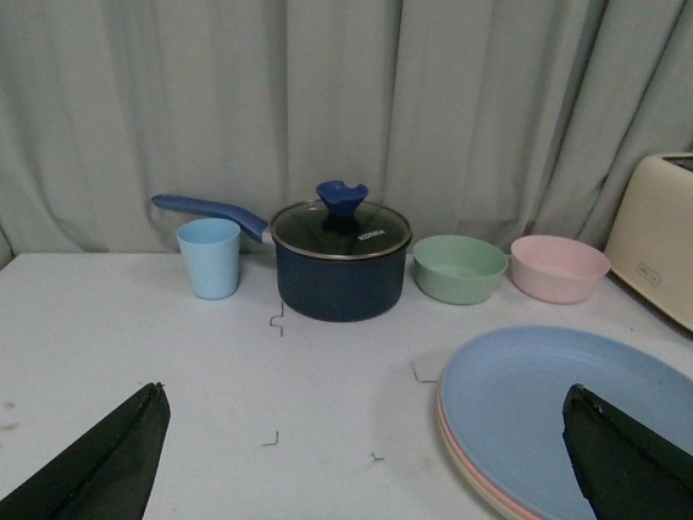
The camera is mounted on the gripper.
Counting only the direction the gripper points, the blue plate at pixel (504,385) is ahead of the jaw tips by 26.9 cm.
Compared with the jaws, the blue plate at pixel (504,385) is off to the right.
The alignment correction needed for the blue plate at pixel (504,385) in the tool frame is 17.3 cm to the right and 23.9 cm down.
